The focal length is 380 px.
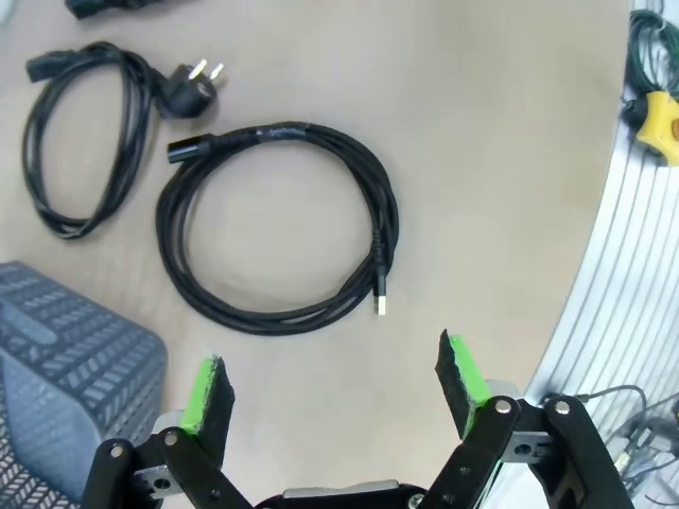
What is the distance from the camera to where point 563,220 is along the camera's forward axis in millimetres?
271

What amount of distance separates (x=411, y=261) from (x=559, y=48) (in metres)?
0.22

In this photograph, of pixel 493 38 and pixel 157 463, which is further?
pixel 493 38

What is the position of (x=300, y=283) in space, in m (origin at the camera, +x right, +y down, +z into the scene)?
(-0.030, 0.017, 0.278)

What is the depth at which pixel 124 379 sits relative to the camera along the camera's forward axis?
0.21 metres

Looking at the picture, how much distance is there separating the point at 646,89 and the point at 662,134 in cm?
7.2

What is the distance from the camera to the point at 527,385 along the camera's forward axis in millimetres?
297

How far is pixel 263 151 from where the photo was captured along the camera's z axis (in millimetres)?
262

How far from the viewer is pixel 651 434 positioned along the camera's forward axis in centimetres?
43.0

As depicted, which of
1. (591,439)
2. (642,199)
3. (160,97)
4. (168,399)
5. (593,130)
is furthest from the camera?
(642,199)

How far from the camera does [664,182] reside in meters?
0.40

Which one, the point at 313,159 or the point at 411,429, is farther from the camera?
the point at 411,429

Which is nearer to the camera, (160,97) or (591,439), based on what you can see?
(591,439)

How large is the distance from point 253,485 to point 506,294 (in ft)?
0.93

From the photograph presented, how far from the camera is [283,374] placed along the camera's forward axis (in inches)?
11.49

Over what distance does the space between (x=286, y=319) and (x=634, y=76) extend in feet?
1.71

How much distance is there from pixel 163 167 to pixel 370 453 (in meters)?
0.29

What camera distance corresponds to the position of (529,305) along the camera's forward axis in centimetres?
28.3

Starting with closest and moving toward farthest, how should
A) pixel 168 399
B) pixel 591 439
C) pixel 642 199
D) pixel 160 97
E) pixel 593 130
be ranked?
pixel 591 439
pixel 160 97
pixel 593 130
pixel 168 399
pixel 642 199

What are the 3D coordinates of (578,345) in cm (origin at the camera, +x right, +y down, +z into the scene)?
(31.7, 11.3, 44.0)

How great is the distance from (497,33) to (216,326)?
12.44 inches

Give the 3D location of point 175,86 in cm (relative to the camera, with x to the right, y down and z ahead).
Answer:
(-11.1, -11.6, 22.3)

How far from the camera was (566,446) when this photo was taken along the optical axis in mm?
78
